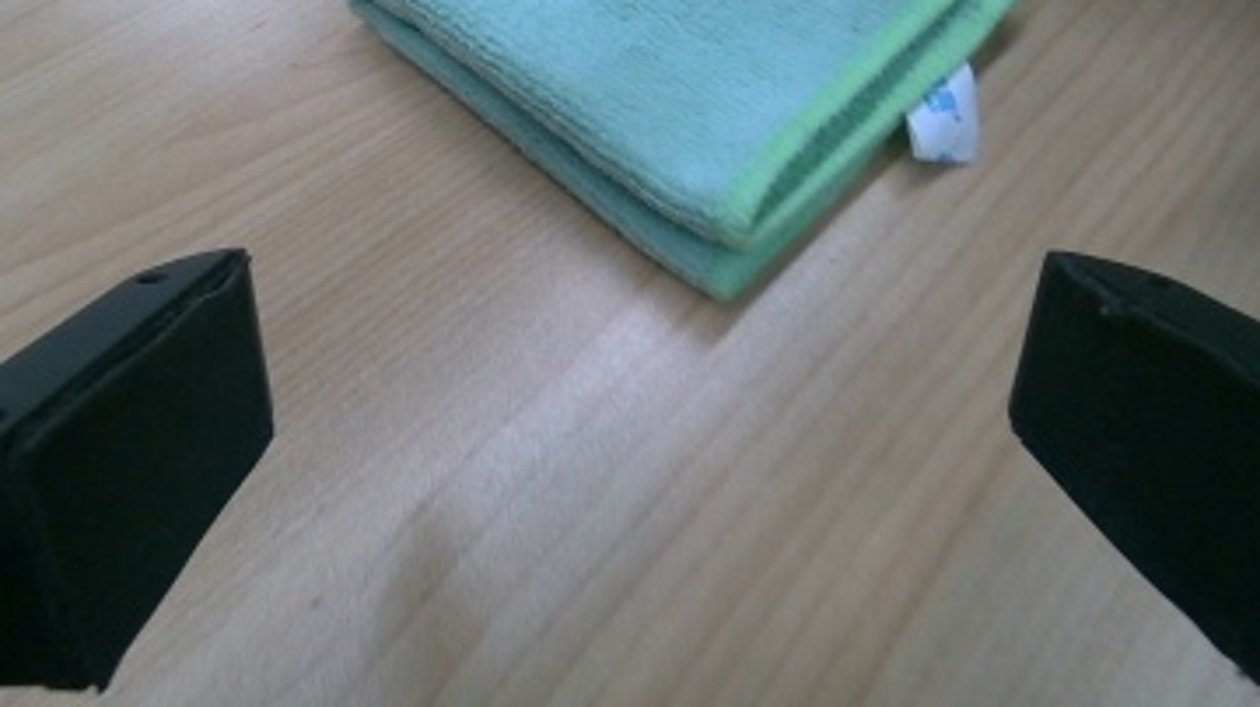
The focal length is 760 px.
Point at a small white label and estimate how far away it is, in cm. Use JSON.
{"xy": [943, 120], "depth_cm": 16.8}
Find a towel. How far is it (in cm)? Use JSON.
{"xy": [691, 22], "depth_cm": 16.4}
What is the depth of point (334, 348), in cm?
15.3
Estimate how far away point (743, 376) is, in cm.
15.1
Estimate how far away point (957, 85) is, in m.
0.171
